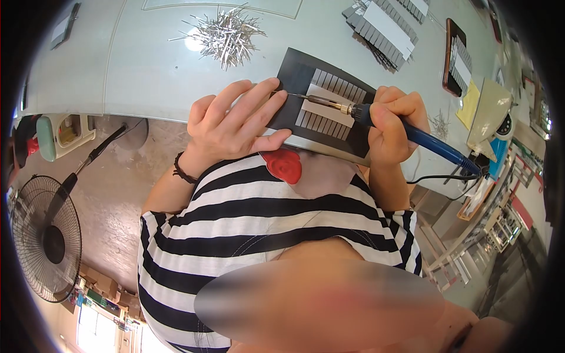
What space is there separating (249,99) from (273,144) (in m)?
0.071

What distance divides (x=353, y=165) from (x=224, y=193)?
0.600 ft

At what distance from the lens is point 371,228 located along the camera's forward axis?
0.208 m

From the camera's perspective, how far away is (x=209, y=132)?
0.171 metres

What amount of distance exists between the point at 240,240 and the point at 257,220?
28 mm

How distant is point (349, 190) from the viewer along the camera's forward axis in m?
0.222

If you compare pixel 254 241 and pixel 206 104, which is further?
pixel 254 241

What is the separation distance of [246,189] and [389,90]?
18.5 centimetres

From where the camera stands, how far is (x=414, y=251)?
0.735ft

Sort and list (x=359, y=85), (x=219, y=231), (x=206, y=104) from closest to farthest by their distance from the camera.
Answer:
(x=206, y=104)
(x=219, y=231)
(x=359, y=85)

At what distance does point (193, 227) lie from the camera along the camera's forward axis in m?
0.184

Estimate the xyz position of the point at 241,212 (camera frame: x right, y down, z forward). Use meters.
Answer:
(-0.045, 0.034, 0.189)

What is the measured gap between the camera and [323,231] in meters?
0.195

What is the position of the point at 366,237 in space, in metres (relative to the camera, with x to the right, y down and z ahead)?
(0.101, 0.071, 0.198)

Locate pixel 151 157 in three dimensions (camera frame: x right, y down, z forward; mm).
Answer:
(-902, -153, 987)

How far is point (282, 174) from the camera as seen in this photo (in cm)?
22.0

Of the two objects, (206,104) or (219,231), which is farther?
(219,231)

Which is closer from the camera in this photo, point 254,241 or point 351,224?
point 254,241

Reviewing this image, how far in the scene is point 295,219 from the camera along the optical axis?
199mm

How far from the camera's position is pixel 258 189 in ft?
0.664

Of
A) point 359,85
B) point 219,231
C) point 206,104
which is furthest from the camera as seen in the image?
point 359,85

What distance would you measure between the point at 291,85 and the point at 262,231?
0.168 m

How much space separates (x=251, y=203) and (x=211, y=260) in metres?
0.076
